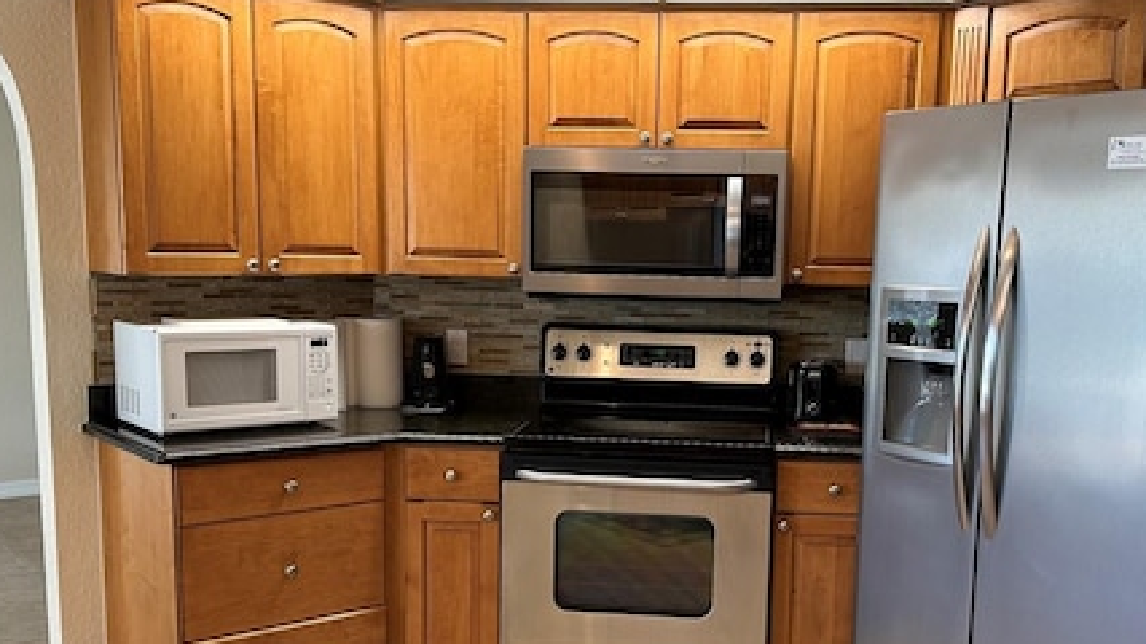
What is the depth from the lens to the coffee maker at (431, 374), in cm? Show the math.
Opposite edges: (429, 335), (429, 413)
Actual size across the view ≈ 25.2 cm
Size in pixels = 413 − 335 = 78 px
Focal length ≈ 1250 px
Distance from the camera = focal length × actual size ÷ size in pixels = 1250 × 25.2 ÷ 78 = 403.8 cm
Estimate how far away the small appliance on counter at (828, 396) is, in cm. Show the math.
Opposite edges: (824, 359), (824, 433)
Actual size across the view ≈ 22.6 cm
Size in pixels = 433 − 359 = 74 px
Distance from the camera = focal length × actual size ÷ size in pixels = 1250 × 22.6 ÷ 74 = 381.8 cm
